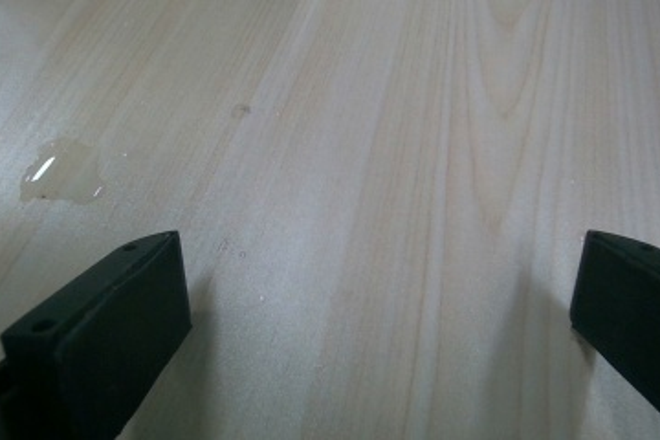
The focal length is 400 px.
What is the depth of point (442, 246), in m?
0.104
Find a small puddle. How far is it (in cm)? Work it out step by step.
Location: (63, 178)
Edge pixels: (29, 168), (98, 172)
Size in the image = √((98 − 29)² + (172 − 168)²) = 69 px
Physical size ≈ 2.1 cm
Depth = focal length × physical size ÷ size in the image = 400 × 2.1 ÷ 69 = 12.2 cm
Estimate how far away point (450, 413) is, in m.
0.086
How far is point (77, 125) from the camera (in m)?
0.122
